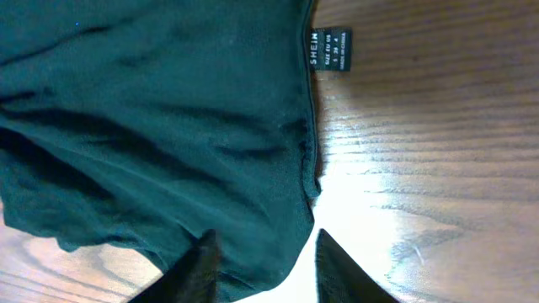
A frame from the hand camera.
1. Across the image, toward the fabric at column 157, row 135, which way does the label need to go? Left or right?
Left
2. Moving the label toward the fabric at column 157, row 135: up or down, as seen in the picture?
Down
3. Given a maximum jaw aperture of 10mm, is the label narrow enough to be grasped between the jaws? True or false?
False
